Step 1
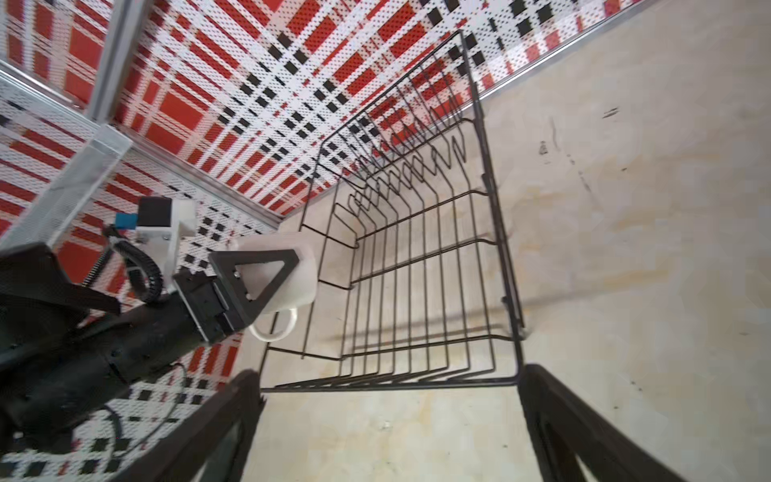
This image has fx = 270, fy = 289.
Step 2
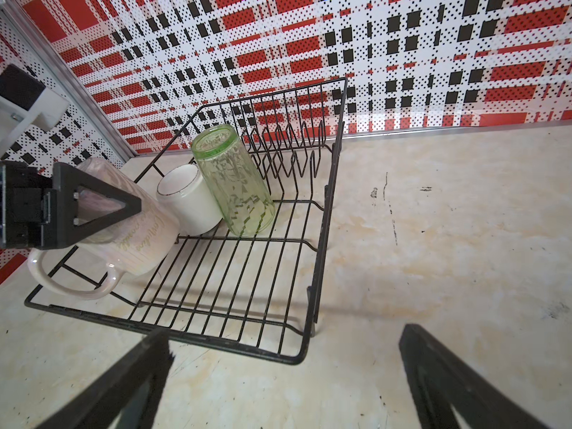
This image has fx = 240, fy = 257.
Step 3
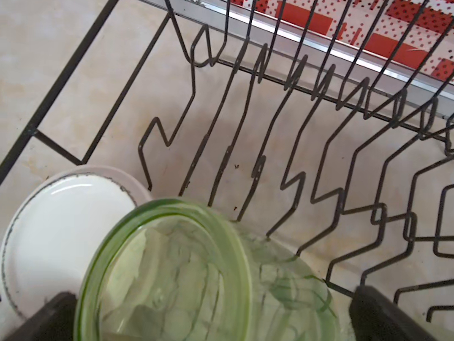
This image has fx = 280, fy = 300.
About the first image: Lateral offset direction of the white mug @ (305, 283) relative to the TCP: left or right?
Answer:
left
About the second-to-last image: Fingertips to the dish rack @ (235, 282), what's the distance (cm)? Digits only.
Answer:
27.0
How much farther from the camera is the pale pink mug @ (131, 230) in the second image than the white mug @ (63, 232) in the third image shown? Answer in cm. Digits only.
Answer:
13.7
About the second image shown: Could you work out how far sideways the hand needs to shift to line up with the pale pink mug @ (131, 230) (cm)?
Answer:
17.7 left
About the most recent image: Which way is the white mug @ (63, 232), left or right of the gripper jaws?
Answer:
left
